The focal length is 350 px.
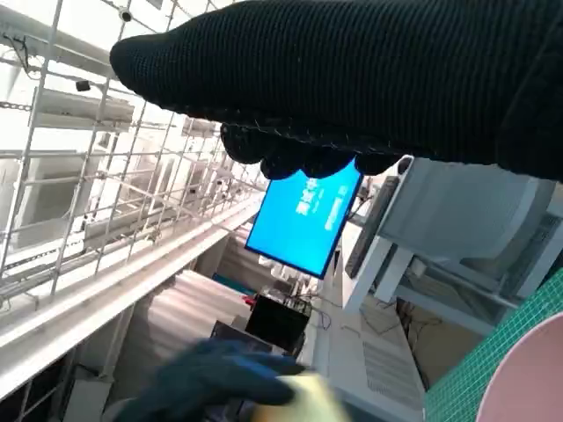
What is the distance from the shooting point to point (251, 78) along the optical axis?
2.55 inches

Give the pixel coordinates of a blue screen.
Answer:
[303, 220]

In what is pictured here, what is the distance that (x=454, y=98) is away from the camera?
0.177 ft

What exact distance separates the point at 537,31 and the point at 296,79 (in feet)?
0.11

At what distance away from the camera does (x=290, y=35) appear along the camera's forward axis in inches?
2.37

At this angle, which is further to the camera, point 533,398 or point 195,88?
point 533,398

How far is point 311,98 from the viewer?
6.2 centimetres

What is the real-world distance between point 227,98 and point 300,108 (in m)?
0.01

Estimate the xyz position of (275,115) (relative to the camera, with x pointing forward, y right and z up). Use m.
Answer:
(0.067, -0.001, 0.018)

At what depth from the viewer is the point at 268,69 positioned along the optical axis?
6.3 centimetres

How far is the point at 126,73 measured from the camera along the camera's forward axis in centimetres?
7.7

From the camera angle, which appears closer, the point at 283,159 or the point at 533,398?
the point at 283,159

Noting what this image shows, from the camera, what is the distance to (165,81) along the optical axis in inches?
2.83

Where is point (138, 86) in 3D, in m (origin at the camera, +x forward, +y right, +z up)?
(0.076, -0.031, 0.027)

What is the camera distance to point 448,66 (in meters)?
0.05
